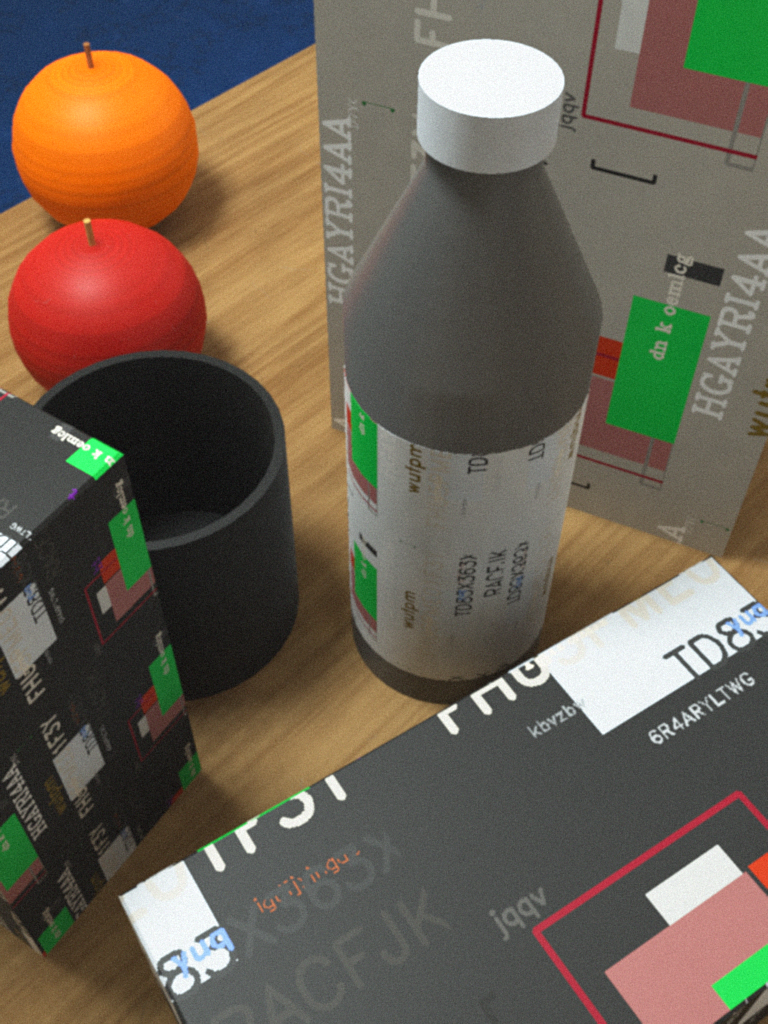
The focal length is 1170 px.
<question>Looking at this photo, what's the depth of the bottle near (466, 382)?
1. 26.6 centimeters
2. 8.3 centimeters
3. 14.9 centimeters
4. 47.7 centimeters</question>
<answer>1.</answer>
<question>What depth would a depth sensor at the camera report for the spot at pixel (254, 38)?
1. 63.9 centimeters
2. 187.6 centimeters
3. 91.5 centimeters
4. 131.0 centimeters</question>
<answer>2.</answer>
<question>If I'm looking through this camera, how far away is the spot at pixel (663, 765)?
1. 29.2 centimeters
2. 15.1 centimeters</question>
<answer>1.</answer>
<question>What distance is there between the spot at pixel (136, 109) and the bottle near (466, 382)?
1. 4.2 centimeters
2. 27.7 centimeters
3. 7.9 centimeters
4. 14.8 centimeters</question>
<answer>2.</answer>
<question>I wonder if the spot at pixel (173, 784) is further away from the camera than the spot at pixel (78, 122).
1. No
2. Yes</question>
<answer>1.</answer>
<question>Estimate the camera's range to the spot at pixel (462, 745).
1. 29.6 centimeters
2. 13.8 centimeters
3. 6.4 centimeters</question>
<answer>1.</answer>
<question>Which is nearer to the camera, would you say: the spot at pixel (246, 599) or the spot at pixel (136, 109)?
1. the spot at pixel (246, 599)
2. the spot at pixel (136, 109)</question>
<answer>1.</answer>
